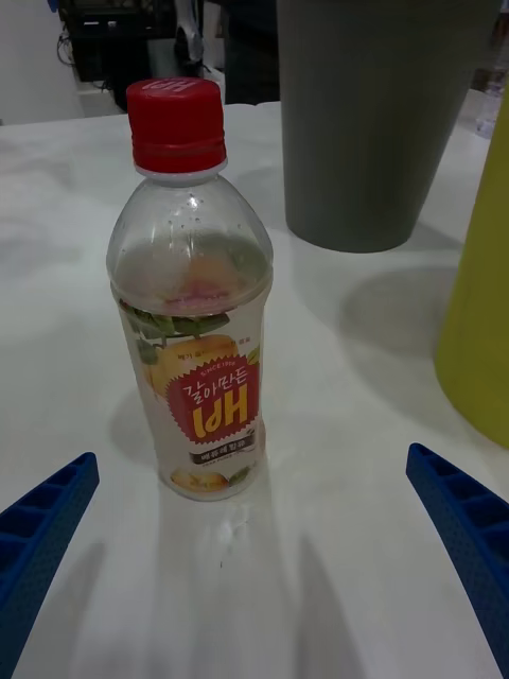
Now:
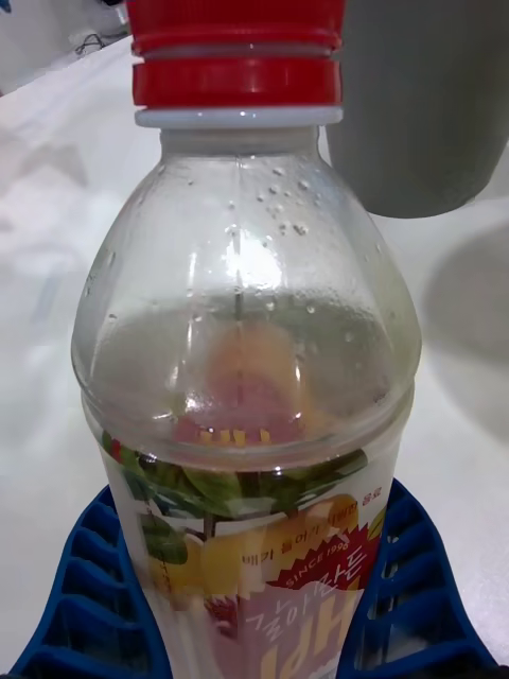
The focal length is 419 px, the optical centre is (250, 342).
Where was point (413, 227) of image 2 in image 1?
[345, 258]
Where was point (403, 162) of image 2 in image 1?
[341, 194]
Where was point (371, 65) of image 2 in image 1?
[323, 104]
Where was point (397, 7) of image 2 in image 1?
[343, 60]
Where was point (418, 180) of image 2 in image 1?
[352, 214]
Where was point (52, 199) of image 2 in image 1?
[34, 192]
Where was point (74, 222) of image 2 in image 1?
[49, 209]
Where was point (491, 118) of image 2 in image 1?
[409, 171]
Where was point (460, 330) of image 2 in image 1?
[372, 327]
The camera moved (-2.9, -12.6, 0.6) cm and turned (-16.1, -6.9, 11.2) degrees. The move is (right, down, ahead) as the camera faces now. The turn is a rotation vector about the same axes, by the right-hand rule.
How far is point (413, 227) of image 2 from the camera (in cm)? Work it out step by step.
Same point in image 1: (345, 258)
Lens distortion: small
Without the rotation = (345, 258) rotated by (16.1, 6.9, -11.2) degrees = (380, 93)
Disparity in y = 93 - 227 = -134 px
Pixels from centre = 93 - 342 = -249 px
Depth = (focal length * move down - pixels from centre * move ahead) / disparity = (419 * (-12.6) - (-249) * 0.6) / (-134) = (-5279.4 - (-149.4)) / (-134) = -5130 / (-134) = 38.3 cm
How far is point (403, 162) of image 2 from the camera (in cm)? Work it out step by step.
Same point in image 1: (341, 194)
Lens distortion: small
Without the rotation = (341, 194) rotated by (16.1, 6.9, -11.2) degrees = (366, 10)
Disparity in y = 10 - 162 = -152 px
Pixels from centre = 10 - 342 = -332 px
Depth = (focal length * move down - pixels from centre * move ahead) / disparity = (419 * (-12.6) - (-332) * 0.6) / (-152) = (-5279.4 - (-199.2)) / (-152) = -5080.2 / (-152) = 33.4 cm
